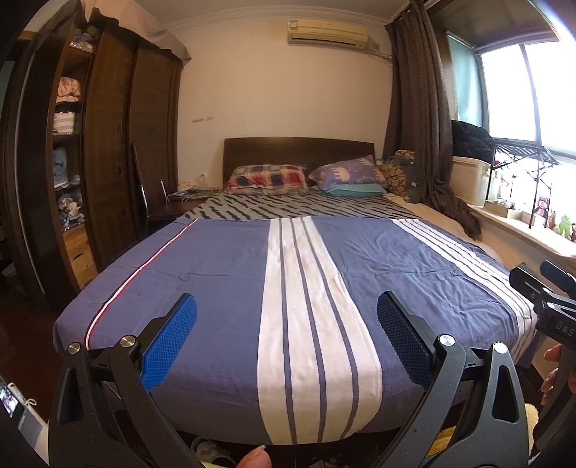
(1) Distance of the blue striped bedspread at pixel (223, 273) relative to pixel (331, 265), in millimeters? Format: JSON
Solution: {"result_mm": 303}
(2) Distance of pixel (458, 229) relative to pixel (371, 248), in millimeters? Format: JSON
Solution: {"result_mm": 783}
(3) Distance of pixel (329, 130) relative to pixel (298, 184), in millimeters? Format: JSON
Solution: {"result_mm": 755}
